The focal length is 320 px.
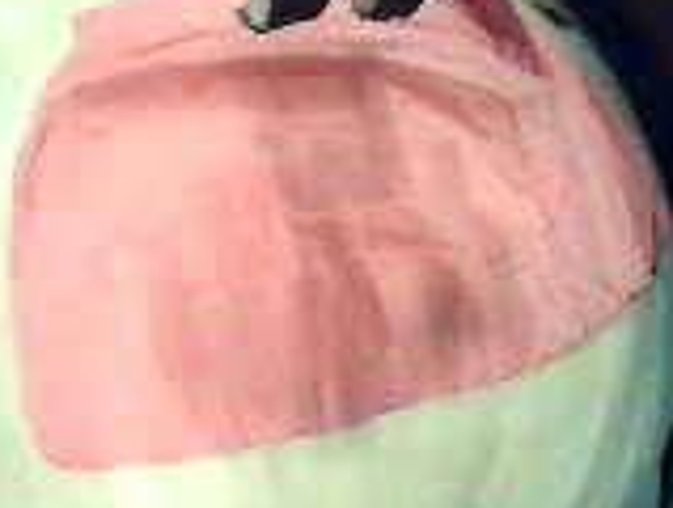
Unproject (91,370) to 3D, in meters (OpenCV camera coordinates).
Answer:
(-0.100, 0.046, 0.101)

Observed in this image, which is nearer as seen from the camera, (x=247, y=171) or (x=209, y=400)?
(x=209, y=400)

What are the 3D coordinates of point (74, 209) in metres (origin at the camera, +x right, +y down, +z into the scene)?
(-0.107, -0.029, 0.112)

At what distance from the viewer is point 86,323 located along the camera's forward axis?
104mm

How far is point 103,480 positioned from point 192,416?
0.073 m

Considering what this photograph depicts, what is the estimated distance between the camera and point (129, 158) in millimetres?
124

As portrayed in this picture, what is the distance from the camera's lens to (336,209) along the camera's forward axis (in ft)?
0.491

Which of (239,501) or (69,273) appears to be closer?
(69,273)

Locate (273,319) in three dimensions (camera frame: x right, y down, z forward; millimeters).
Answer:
(-24, 26, 130)

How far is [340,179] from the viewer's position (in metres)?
0.153

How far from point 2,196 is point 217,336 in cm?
13.7

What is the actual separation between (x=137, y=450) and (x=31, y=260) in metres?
0.108

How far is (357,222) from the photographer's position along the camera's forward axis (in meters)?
0.151

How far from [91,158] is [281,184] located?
8.5 centimetres

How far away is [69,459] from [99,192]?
0.430 feet

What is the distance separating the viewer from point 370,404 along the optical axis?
141mm

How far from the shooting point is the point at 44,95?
0.375 ft

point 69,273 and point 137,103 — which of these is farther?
point 137,103

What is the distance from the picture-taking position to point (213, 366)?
0.120m

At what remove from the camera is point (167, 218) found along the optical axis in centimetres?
12.5

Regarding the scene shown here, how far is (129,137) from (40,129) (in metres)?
0.050
